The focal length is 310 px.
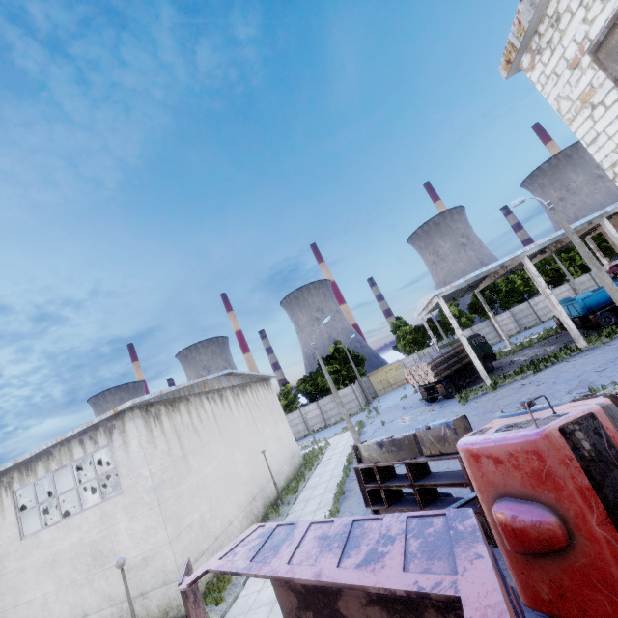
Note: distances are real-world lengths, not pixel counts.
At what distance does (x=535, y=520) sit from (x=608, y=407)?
2.54m

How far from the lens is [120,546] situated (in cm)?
1218

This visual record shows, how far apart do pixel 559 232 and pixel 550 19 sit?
67.9 feet

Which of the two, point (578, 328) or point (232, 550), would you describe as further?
point (578, 328)

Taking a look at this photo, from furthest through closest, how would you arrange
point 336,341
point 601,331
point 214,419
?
point 336,341 → point 601,331 → point 214,419

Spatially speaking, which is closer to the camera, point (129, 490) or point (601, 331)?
point (129, 490)

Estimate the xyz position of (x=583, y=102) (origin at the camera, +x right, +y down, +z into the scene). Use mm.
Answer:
(6581, -4939, 7402)

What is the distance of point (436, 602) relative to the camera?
15.0ft

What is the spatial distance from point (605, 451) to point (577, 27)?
8.72m

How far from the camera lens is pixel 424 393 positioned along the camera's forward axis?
27328 millimetres

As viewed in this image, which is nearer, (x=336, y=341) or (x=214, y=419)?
(x=214, y=419)

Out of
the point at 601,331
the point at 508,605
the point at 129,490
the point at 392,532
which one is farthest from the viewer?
the point at 601,331

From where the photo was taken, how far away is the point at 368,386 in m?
50.8

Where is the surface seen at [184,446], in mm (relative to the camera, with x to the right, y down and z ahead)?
(-5939, 6586, 14789)

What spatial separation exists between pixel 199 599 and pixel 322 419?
123ft

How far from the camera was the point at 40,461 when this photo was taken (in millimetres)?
13664

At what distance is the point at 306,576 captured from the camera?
438 centimetres

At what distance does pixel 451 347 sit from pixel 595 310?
1139 cm

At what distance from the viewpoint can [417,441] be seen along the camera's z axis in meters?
10.1

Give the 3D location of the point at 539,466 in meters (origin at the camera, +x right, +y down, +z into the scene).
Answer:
(3.83, 2.63, 5.14)

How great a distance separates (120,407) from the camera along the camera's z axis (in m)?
12.6

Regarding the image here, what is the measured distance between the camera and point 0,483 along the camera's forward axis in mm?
14000

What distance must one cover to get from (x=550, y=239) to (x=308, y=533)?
89.7 ft
